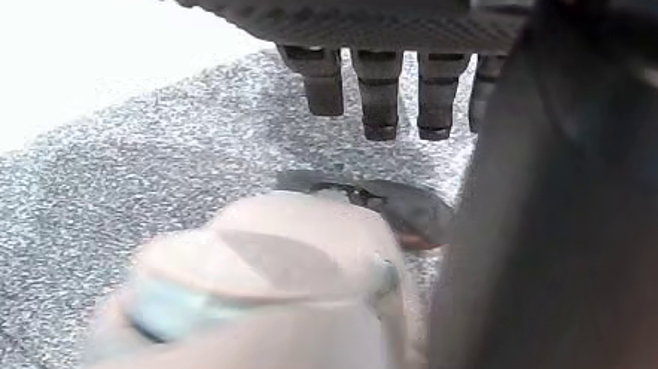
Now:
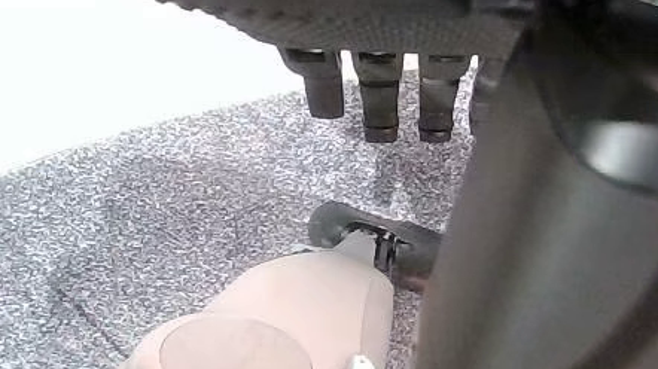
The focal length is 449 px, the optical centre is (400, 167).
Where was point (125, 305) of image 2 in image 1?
[73, 320]
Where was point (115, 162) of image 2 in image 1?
[36, 168]
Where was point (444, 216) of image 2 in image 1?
[399, 170]
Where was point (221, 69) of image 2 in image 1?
[137, 52]
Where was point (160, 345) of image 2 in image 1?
moved
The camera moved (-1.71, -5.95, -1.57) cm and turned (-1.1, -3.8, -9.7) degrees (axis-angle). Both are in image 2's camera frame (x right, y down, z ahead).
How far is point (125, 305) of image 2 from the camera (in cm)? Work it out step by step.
In image 1: (73, 320)
Lens distortion: small
Corrected for the turn = (73, 320) rotated by (1.1, 3.8, 9.7) degrees = (99, 252)
Disparity in y = 252 - 305 = -53 px
Pixels from centre = 252 - 167 = 85 px
Depth = (focal length * move down - pixels from centre * move ahead) / disparity = (449 * (-5.95) - 85 * (-1.57)) / (-53) = (-2671.55 - (-133.45)) / (-53) = -2538.1 / (-53) = 47.9 cm
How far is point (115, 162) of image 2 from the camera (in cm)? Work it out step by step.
In image 1: (36, 168)
Lens distortion: small
Corrected for the turn = (36, 168) rotated by (1.1, 3.8, 9.7) degrees = (88, 104)
Disparity in y = 104 - 162 = -58 px
Pixels from centre = 104 - 167 = -63 px
Depth = (focal length * move down - pixels from centre * move ahead) / disparity = (449 * (-5.95) - (-63) * (-1.57)) / (-58) = (-2671.55 - 98.91) / (-58) = -2770.46 / (-58) = 47.8 cm
